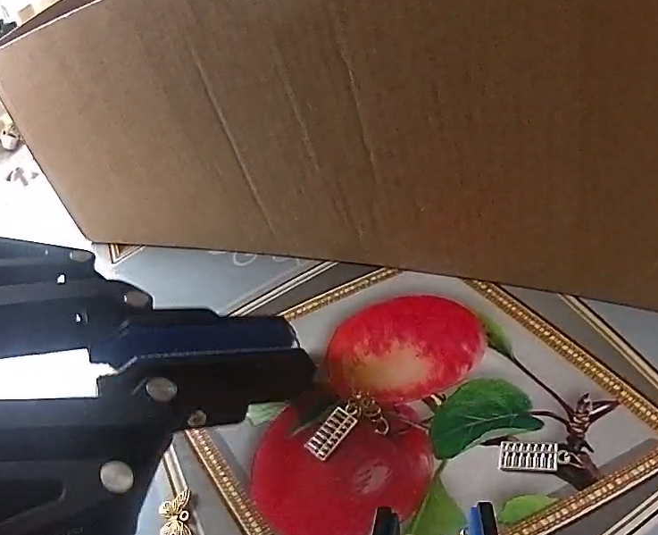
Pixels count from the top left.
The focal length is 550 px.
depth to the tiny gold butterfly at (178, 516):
148 mm.
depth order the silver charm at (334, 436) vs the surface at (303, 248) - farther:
The surface at (303, 248).
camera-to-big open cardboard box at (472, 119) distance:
140 mm.
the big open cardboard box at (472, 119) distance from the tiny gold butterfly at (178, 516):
140 mm.
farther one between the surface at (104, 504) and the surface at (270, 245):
The surface at (270, 245).
